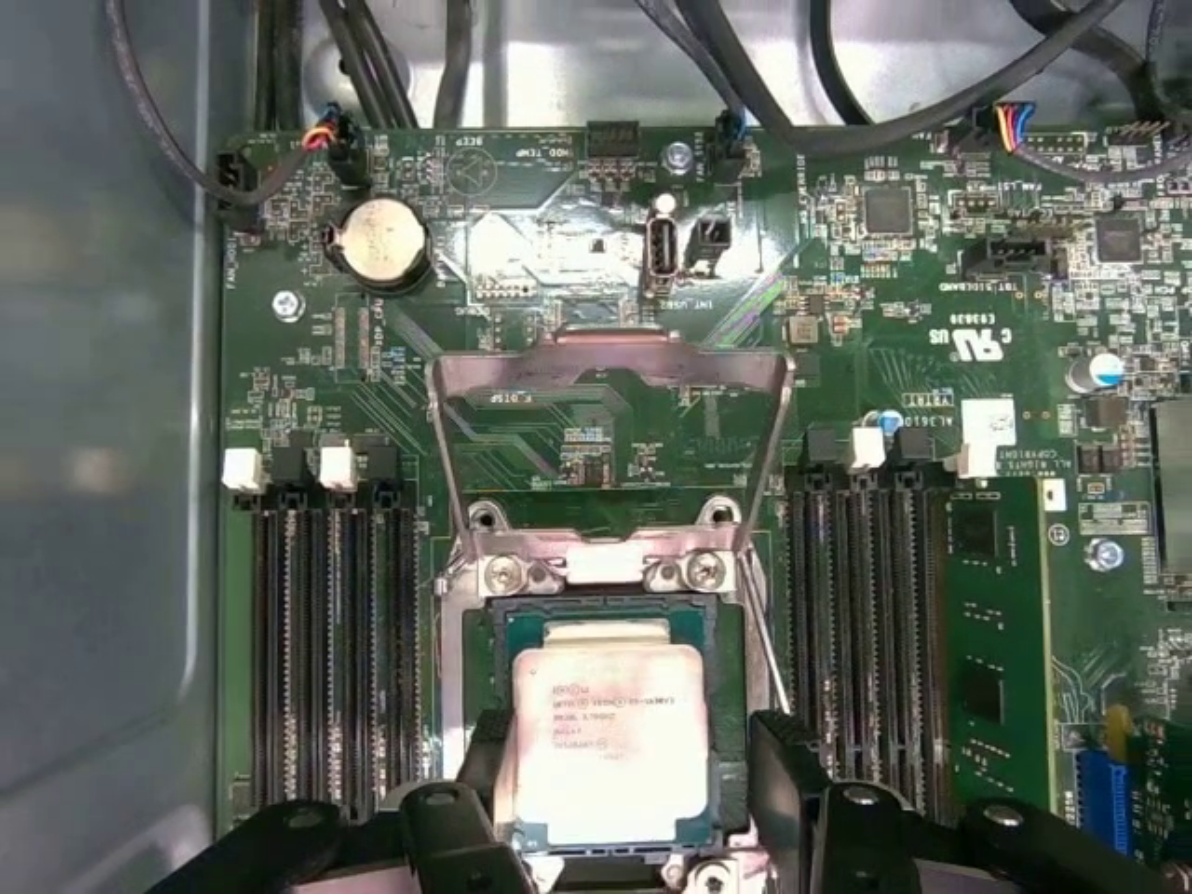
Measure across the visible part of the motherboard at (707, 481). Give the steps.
Real size ~ 16.6 cm
Edge pixels: (699, 843), (716, 126)
Size in the image = sqrt((716 - 699)**2 + (843 - 126)**2) = 717 px
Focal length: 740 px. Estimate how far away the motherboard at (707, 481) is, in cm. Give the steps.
Depth = focal length * real size / size in the image = 740 * 16.6 / 717 = 17.1 cm
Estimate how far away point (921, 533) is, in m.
0.172
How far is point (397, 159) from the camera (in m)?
0.180
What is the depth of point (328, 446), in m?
0.174
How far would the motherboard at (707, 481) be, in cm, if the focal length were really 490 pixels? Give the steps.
Depth = focal length * real size / size in the image = 490 * 16.6 / 717 = 11.3 cm
